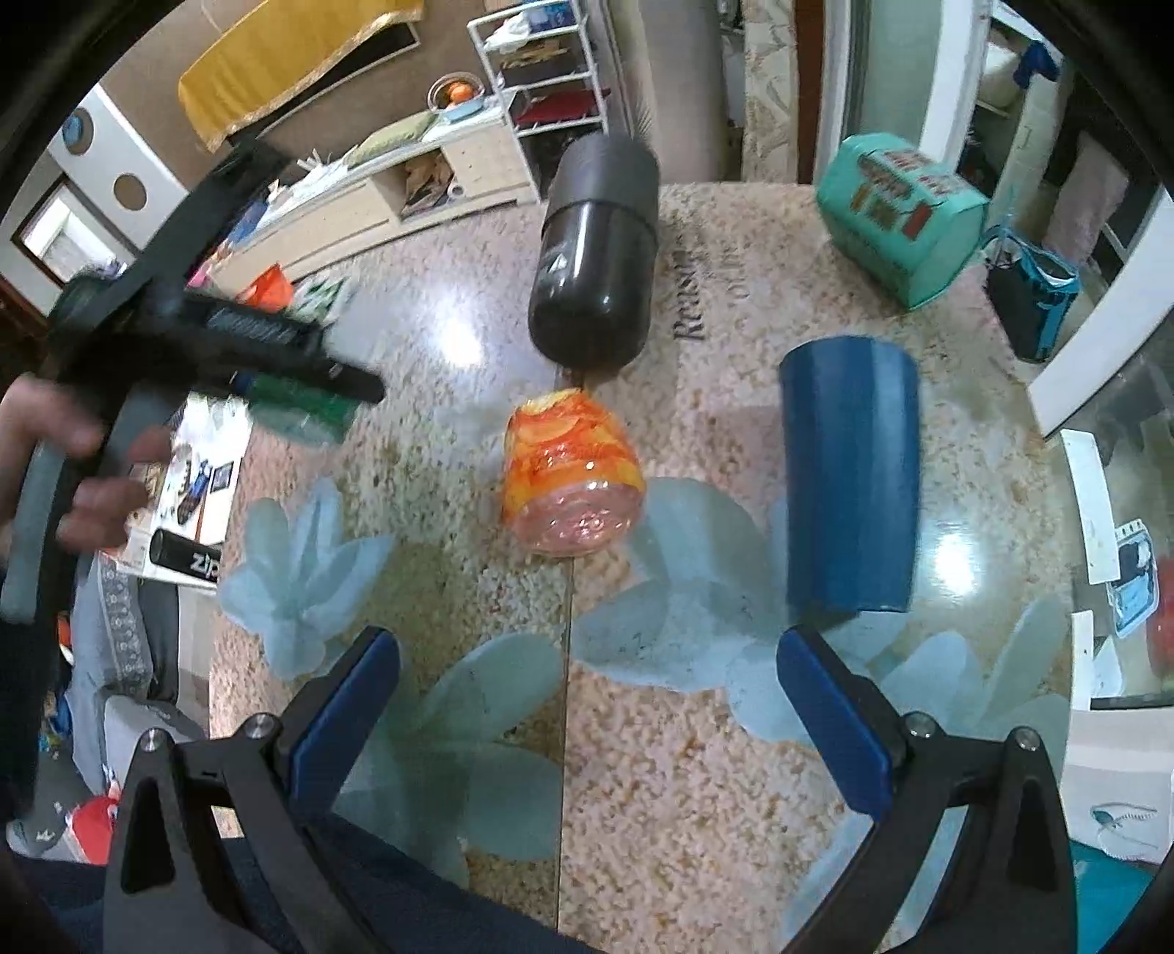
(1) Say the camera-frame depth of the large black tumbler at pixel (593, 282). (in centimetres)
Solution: 21.0 centimetres
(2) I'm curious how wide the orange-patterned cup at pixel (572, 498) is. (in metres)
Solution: 0.059 metres
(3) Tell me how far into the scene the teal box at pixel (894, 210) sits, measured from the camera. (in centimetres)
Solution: 17.9 centimetres
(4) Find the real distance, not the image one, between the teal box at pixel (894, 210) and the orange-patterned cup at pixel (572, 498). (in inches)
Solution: 9.9 inches
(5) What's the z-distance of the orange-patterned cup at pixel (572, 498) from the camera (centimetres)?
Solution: 18.1 centimetres
